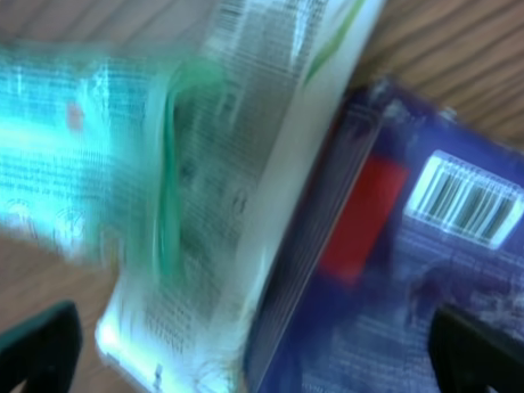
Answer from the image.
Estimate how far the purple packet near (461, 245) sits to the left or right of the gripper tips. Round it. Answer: 0.07 metres to the right
